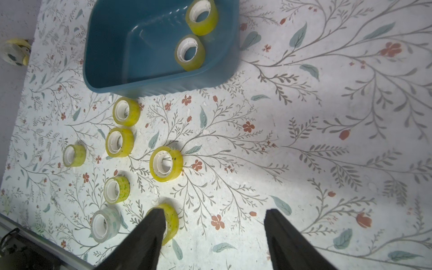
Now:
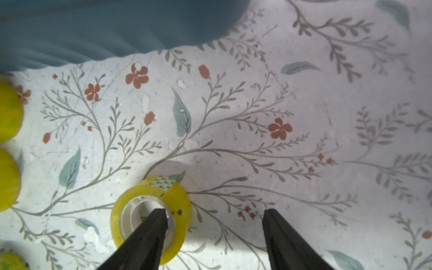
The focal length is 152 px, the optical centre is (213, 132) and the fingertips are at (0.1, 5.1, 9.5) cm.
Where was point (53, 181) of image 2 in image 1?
[146, 145]
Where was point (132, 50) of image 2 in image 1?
[185, 90]
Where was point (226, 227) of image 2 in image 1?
[218, 175]
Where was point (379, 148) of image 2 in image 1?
[301, 140]
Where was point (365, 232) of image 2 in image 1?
[292, 187]
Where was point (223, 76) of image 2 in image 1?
[223, 101]
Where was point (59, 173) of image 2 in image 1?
[149, 141]
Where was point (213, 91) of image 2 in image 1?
[218, 107]
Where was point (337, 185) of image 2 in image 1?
[277, 158]
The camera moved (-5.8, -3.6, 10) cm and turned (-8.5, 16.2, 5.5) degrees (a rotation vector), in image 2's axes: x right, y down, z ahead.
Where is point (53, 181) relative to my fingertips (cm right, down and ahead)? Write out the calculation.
Same point in image 1: (146, 145)
Lens distortion: small
Without the rotation = (146, 145) rotated by (8.5, -16.2, -5.5) degrees = (87, 132)
Disparity in y = 132 − 181 = -49 px
Pixels from centre = 132 − 132 = 0 px
Depth = (focal length × move down − pixels from centre × move ahead) ÷ disparity = (152 × (-3.6) − 0 × 10) ÷ (-49) = (-547.2 − 0) ÷ (-49) = -547.2 ÷ (-49) = 11.2 cm
Right of the camera ≈ -11.9 cm
Down from the camera ≈ 3.4 cm
From the fingertips = (right, down, depth) − fingertips = (-11.9, 3.4, 11.2) − (0.1, 5.1, 9.5) = (-12.0, -1.7, 1.7) cm
Would closing now pinch that exact spot? no
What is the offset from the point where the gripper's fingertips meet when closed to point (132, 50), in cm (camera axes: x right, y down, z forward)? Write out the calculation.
Same point in image 1: (185, 90)
Lens distortion: small, but non-square pixels can throw off triangulation
Estimated depth ≈ 9.7 cm
Right of the camera ≈ -5.2 cm
Down from the camera ≈ -4.9 cm
From the fingertips = (right, down, depth) − fingertips = (-5.2, -4.9, 9.7) − (0.1, 5.1, 9.5) = (-5.3, -10.0, 0.2) cm
Would closing now pinch that exact spot? no
